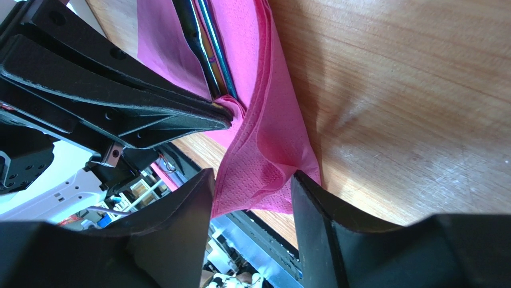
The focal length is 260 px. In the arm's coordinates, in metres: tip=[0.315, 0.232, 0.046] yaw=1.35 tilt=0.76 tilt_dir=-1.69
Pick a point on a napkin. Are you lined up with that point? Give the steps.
Napkin: pixel (265, 140)
Spot straight below the gripper: (251, 172)
Offset right in the picture ≈ 0.002 m
Offset up in the picture ≈ 0.026 m
Picture right, in the arm's axes = (cos(yaw), sin(yaw)) = (cos(1.35), sin(1.35)) = (0.219, 0.976)
Picture up, in the arm's axes = (-sin(yaw), cos(yaw)) = (-0.976, 0.219)
Move = offset right × picture right + offset up × picture up = 0.002 × (0.219, 0.976) + 0.026 × (-0.976, 0.219) = (-0.025, 0.008) m
Target = tip + move = (0.315, 0.232) + (-0.025, 0.008) = (0.290, 0.240) m
Length of the move = √((-0.025)² + 0.008²) = 0.026 m
Lined up (within 0.02 m)? 0.026 ≥ 0.02, so no
